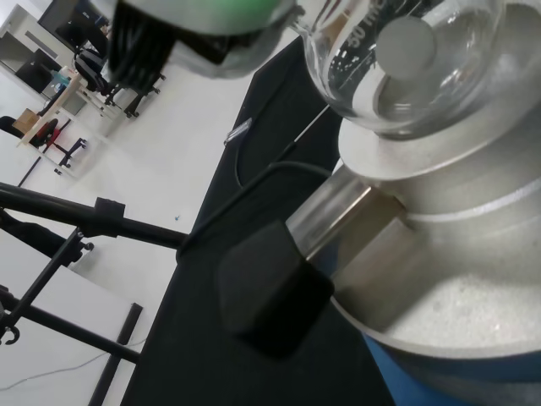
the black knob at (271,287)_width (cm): 3
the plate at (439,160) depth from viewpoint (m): 0.12
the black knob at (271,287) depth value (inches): 6
